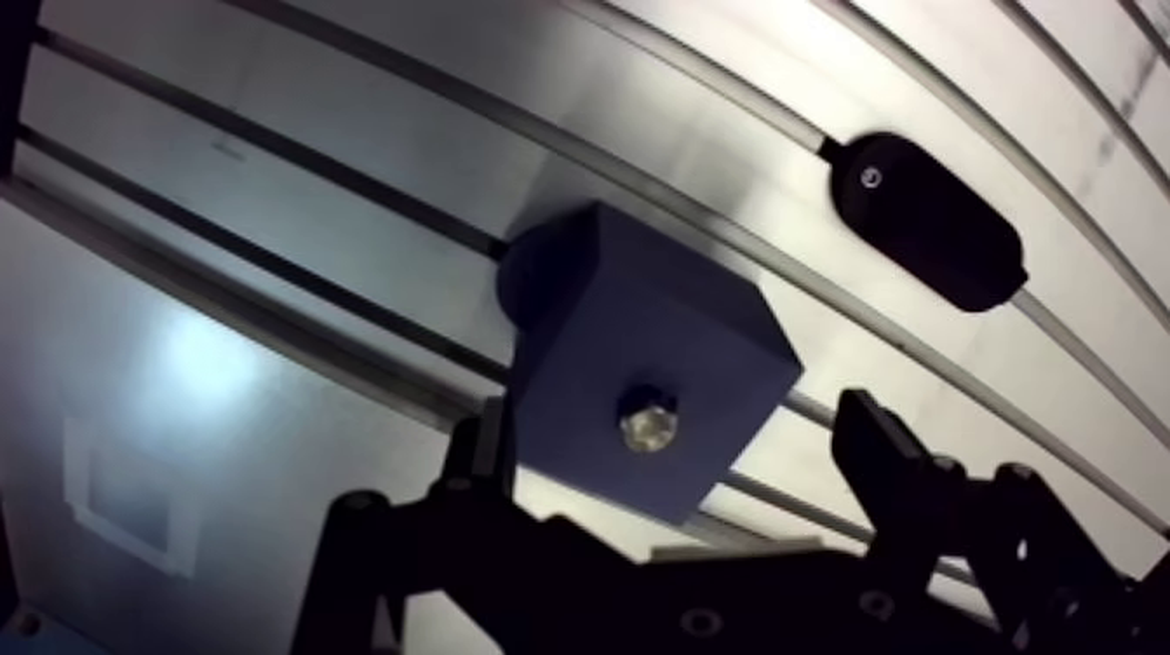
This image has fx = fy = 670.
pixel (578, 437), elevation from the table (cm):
7.0
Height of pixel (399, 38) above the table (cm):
0.0
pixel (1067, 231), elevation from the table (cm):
0.0
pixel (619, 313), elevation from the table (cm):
6.9
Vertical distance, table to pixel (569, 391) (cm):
7.0
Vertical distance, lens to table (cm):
24.8
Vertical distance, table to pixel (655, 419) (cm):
8.0
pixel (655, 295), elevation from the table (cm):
6.9
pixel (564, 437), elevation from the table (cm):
7.0
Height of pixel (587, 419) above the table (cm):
7.0
